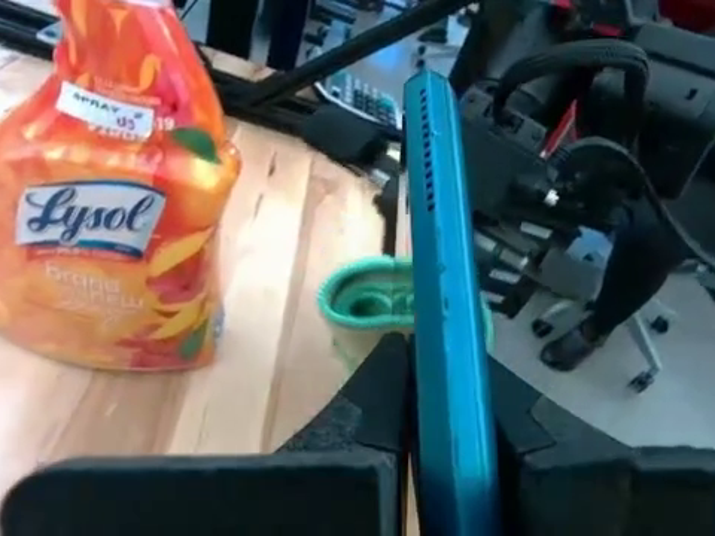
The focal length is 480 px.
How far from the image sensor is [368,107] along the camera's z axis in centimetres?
68.5

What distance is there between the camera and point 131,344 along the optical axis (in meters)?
0.285

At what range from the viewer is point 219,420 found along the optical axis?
29.7cm

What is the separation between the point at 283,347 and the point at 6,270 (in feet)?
0.559

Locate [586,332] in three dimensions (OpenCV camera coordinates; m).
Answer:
(0.812, 0.230, 1.665)

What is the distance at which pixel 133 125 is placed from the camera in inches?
8.15

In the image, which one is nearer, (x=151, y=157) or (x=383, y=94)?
(x=151, y=157)

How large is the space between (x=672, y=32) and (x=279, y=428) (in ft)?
1.038

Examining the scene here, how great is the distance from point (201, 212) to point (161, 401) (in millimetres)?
130

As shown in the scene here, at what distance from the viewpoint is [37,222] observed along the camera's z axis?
0.231 metres

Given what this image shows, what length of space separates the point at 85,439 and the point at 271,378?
0.367 feet

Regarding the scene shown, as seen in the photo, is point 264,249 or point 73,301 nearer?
point 73,301

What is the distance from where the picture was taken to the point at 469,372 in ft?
0.213

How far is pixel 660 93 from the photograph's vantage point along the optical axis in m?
0.238

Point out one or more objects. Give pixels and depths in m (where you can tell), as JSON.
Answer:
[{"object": "tablet", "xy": [441, 268], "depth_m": 0.071}, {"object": "green container", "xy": [367, 298]}]

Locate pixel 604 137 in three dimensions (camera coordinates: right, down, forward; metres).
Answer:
(0.132, -0.070, 0.252)

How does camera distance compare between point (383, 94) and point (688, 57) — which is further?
point (383, 94)

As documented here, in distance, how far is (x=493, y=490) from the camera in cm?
5.9
